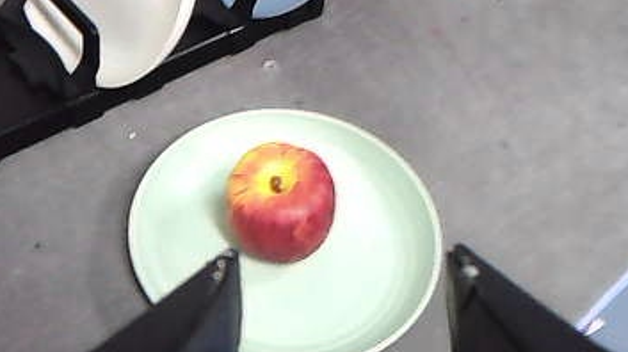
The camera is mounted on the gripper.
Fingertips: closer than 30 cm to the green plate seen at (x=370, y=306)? No
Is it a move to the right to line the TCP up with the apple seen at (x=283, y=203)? No
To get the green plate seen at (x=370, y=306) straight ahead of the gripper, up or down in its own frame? The gripper should go down.
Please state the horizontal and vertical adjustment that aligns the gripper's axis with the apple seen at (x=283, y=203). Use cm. Go 3.8 cm left and 15.1 cm down.
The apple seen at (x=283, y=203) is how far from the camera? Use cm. Its depth is about 48.6 cm.
